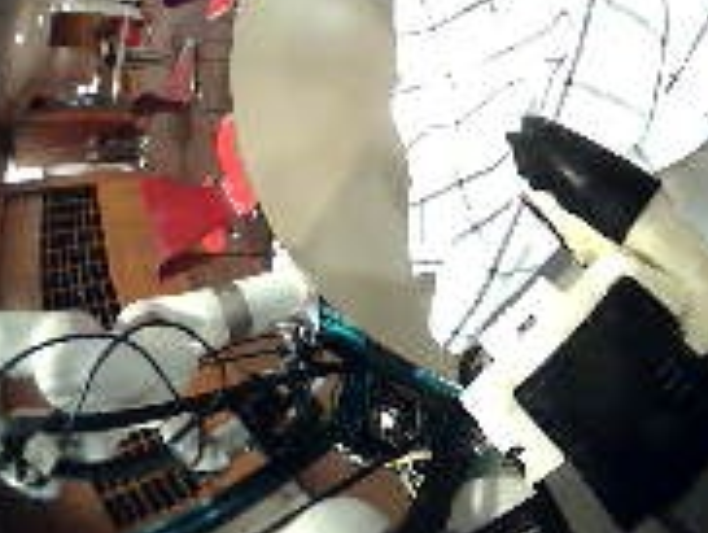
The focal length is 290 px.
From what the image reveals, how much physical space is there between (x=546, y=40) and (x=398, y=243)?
230mm

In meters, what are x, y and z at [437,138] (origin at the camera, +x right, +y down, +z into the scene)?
(0.069, -0.106, 0.226)

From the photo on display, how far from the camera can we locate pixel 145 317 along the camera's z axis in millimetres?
359

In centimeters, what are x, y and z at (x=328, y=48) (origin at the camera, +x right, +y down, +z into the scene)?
(-3.8, -26.6, 30.8)

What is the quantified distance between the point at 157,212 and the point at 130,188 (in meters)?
3.205

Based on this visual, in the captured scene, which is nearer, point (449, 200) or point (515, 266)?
point (515, 266)

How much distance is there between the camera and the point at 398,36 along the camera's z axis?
22.6 cm

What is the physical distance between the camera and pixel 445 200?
22.3 cm

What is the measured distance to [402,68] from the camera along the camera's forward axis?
0.229m

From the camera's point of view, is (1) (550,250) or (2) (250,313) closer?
(1) (550,250)

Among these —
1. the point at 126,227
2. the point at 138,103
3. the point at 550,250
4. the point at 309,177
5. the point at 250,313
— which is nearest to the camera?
the point at 550,250

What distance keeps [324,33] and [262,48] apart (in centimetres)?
16.1

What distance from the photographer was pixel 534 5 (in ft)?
0.466

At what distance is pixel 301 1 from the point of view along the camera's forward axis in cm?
32.2

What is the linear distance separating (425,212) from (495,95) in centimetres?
11.3

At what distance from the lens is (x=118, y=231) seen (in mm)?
2981

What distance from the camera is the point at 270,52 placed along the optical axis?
39.0cm

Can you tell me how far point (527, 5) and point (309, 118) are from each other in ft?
0.930

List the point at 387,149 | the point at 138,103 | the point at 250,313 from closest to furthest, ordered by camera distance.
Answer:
the point at 387,149 < the point at 250,313 < the point at 138,103

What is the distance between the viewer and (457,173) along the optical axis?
20.8 cm

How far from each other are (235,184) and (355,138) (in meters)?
1.034

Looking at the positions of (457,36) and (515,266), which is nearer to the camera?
(515,266)

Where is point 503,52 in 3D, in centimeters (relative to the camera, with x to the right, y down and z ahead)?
(11.6, -16.7, 17.8)
